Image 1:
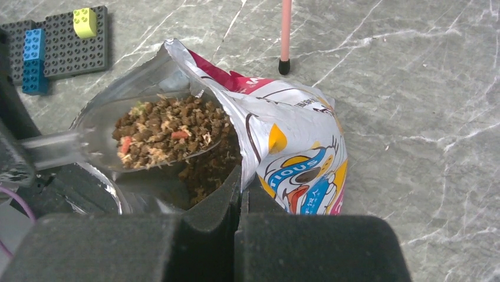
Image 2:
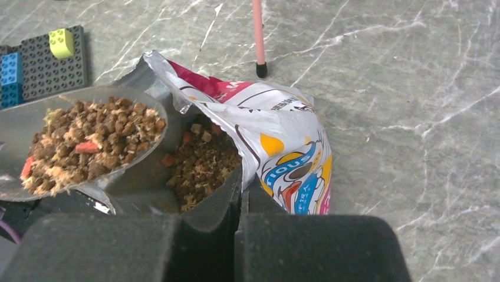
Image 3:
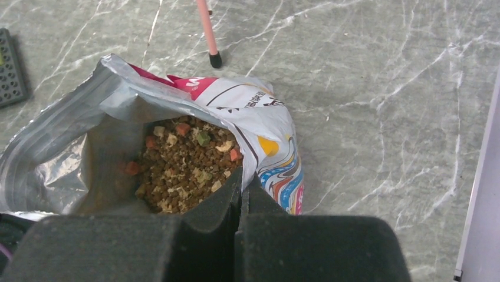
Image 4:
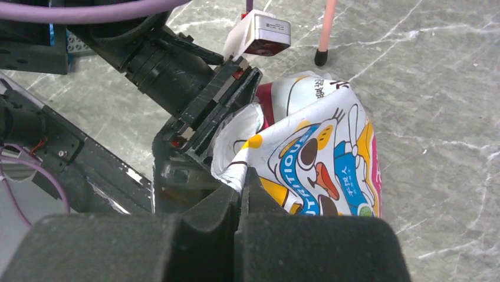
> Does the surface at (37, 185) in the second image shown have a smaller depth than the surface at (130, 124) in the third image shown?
Yes.
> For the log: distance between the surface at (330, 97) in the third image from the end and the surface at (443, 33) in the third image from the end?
Around 0.223 m.
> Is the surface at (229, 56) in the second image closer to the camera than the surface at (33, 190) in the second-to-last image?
No.
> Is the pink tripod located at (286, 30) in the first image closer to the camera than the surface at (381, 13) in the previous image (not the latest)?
Yes.
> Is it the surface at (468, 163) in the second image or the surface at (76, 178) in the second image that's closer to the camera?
The surface at (76, 178) in the second image.
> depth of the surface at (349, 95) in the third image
Around 0.435 m.
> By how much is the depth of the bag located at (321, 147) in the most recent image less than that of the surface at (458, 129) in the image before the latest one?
0.232 m.
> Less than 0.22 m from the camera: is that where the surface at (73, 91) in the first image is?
No.
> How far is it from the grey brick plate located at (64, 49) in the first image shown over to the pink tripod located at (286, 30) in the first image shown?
Around 0.426 m.
